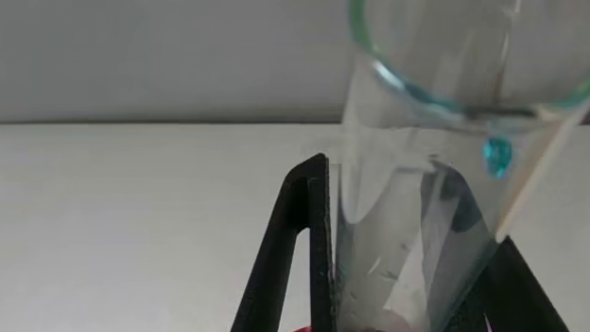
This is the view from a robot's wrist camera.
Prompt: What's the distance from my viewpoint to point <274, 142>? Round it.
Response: About 37 cm.

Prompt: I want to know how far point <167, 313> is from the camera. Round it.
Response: About 32 cm.

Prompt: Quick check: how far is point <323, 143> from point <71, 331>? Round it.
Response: About 17 cm.

